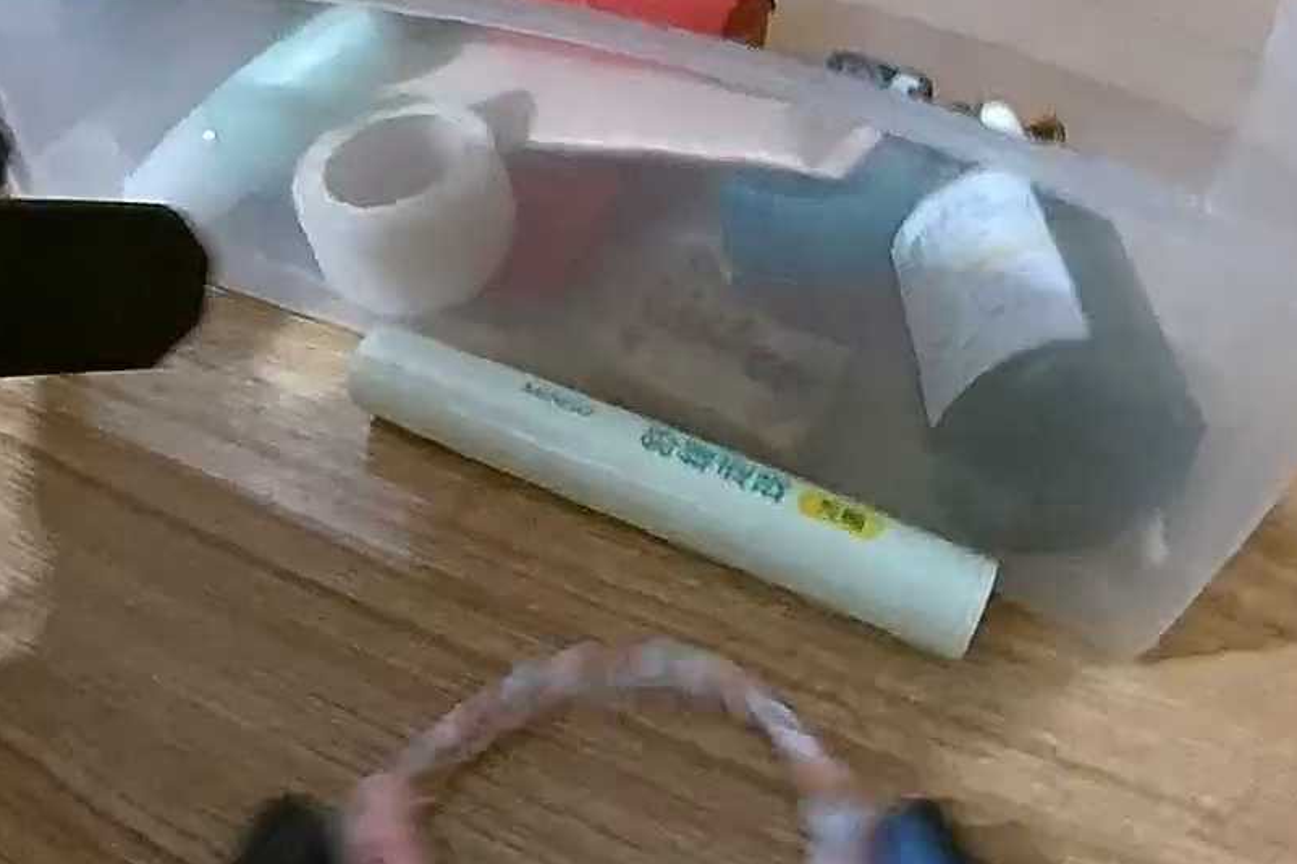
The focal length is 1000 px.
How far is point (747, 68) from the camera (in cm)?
9.8
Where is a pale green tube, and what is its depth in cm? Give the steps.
Location: (637, 470)
Edges: (647, 530), (687, 435)
Apparent size = sqrt((687 - 647)^2 + (530 - 435)^2) = 103 px
Real size ≈ 1.5 cm
Distance from the camera = focal length * real size / apparent size = 1000 * 1.5 / 103 = 14.6 cm
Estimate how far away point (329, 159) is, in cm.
14.3
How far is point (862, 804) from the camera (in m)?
0.126
